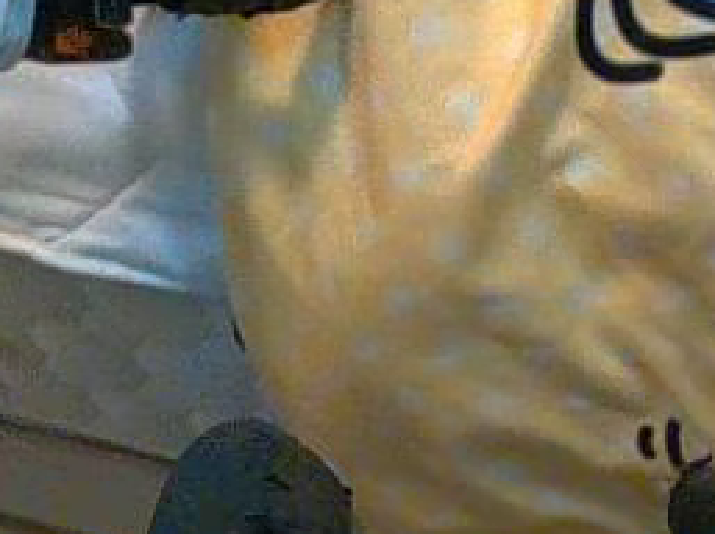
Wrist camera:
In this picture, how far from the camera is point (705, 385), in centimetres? 36.0 centimetres from the camera.
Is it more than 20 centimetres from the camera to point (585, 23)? Yes.
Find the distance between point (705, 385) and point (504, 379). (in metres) I get 0.066 metres.
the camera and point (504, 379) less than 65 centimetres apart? Yes.
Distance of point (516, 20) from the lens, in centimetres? Its depth is about 35.2 centimetres.
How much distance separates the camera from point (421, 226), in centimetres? 36.5 centimetres from the camera.
